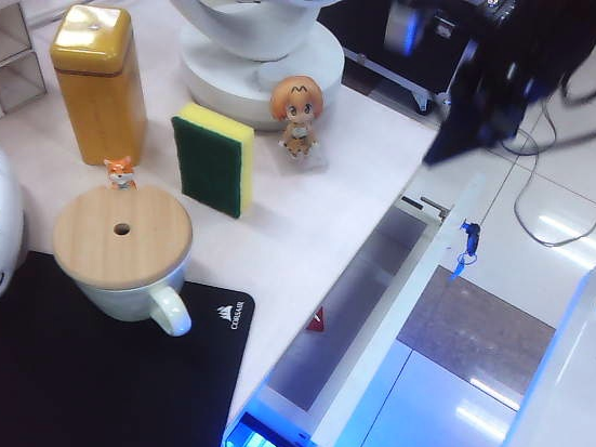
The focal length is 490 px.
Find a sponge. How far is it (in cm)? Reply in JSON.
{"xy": [214, 143], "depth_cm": 45.3}
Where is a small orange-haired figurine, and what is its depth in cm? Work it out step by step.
Position in the image: (296, 96)
Endpoints: (296, 76), (296, 157)
Size in the image = 157 - 76 = 81 px
Real size ≈ 8.7 cm
Depth = focal length · real size / size in the image = 490 · 8.7 / 81 = 52.6 cm
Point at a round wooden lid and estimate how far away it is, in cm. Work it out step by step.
Position in the image: (120, 238)
Endpoints: (53, 238), (190, 238)
Size in the image = 190 - 53 = 137 px
Real size ≈ 10.3 cm
Depth = focal length · real size / size in the image = 490 · 10.3 / 137 = 36.8 cm
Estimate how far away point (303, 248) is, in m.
0.511
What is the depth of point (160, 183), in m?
0.540
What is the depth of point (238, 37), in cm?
56.5
